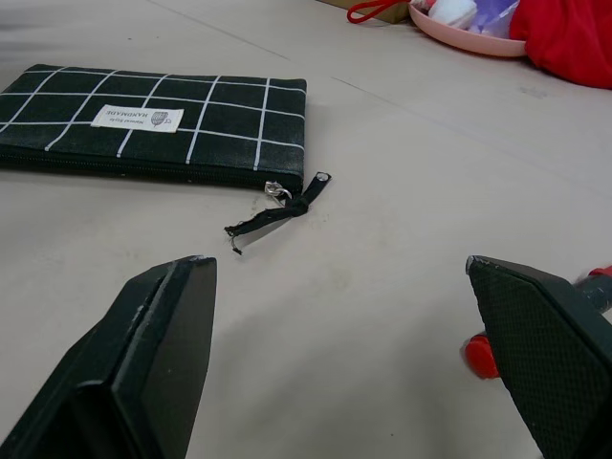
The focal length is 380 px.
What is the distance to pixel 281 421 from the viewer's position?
0.129 m

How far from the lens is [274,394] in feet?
0.447

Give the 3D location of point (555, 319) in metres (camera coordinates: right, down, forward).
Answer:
(0.045, 0.016, 0.066)

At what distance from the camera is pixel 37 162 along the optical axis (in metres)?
0.208

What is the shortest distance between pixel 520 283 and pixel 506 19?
46.6cm

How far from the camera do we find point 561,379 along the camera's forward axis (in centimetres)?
6.4

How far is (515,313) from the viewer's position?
0.257 ft

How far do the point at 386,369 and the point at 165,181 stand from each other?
15.9 centimetres

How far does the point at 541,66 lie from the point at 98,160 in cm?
45.7

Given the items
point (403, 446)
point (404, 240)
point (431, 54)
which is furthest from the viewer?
point (431, 54)

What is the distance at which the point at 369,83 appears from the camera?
0.352 metres

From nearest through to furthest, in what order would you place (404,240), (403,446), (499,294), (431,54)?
1. (499,294)
2. (403,446)
3. (404,240)
4. (431,54)

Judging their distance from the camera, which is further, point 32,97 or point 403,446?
point 32,97

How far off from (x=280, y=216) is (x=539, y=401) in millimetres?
148

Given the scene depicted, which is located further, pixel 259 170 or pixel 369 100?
pixel 369 100

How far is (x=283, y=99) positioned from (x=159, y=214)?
0.121 meters

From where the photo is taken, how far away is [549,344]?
0.068 metres

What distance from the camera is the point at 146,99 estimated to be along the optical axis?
242 mm

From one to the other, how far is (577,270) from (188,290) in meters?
0.212

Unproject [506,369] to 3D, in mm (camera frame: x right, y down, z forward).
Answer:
(45, 31, 83)

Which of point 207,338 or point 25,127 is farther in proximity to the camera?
point 25,127

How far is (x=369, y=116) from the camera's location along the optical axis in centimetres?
30.6

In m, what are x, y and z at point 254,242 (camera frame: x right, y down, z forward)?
(-0.024, 0.007, 0.192)
